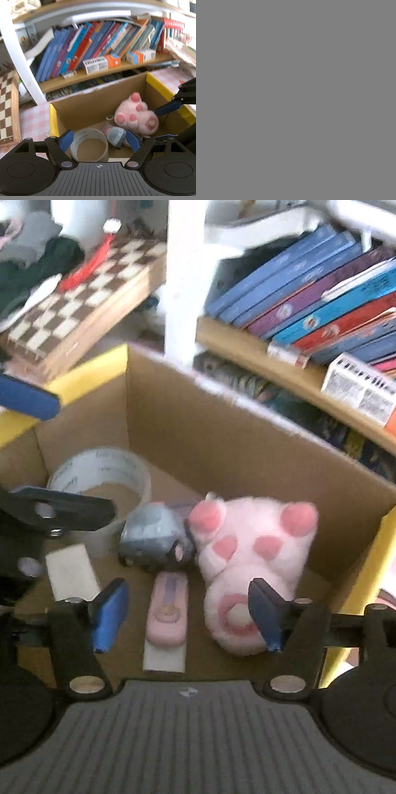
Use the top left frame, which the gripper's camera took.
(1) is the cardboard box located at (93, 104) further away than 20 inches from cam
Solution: no
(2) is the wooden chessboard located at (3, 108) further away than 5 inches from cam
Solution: yes
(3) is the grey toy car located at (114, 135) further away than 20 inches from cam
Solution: no
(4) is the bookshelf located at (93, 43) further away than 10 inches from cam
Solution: yes
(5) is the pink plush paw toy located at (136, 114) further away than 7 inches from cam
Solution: yes
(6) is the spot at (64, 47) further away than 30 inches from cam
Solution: no
